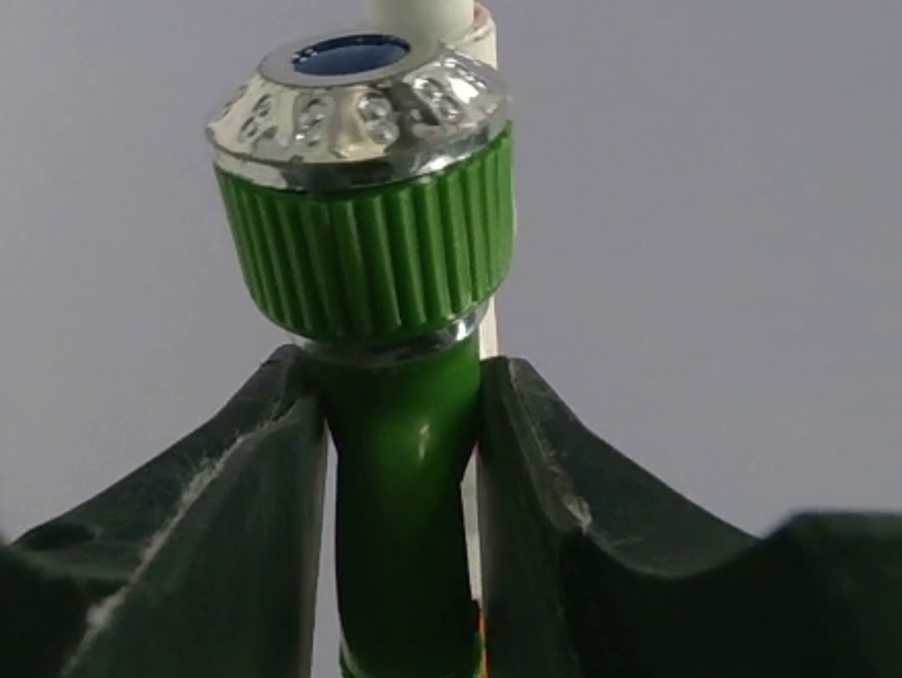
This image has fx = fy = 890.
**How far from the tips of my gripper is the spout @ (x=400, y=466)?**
3.3 cm

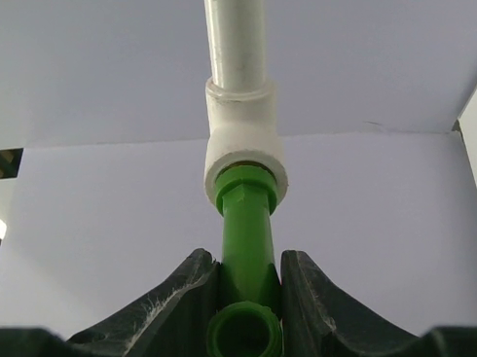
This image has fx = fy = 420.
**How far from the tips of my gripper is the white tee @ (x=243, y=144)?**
5.4 cm

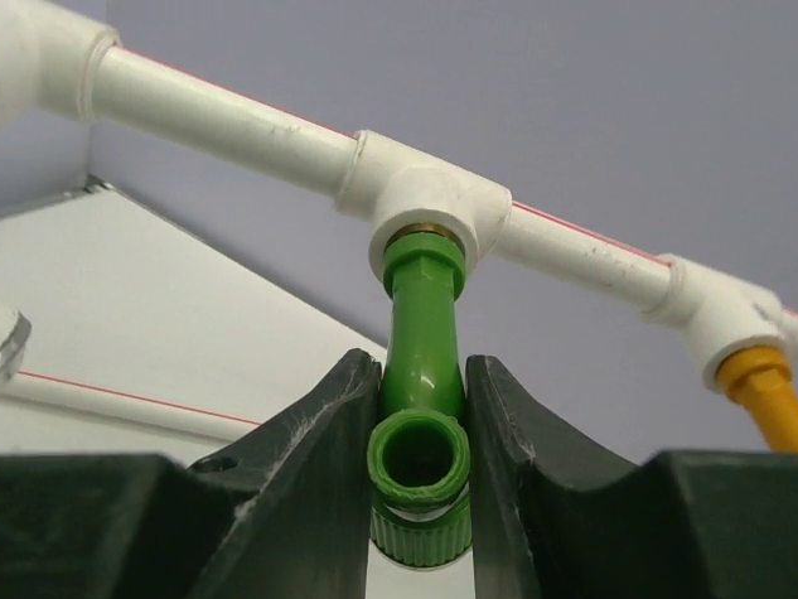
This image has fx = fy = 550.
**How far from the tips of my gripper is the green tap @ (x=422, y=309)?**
1.6 cm

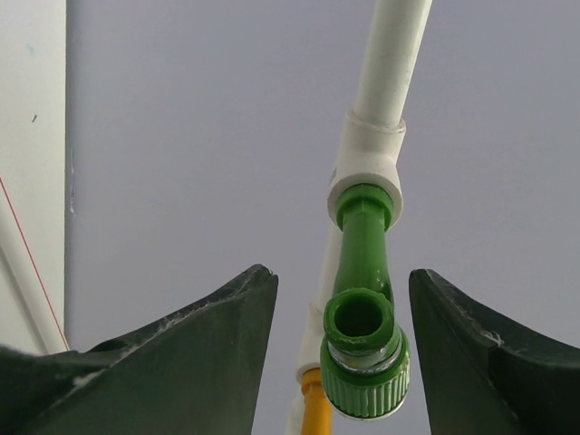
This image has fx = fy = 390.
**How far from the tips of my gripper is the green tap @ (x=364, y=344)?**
4.2 cm

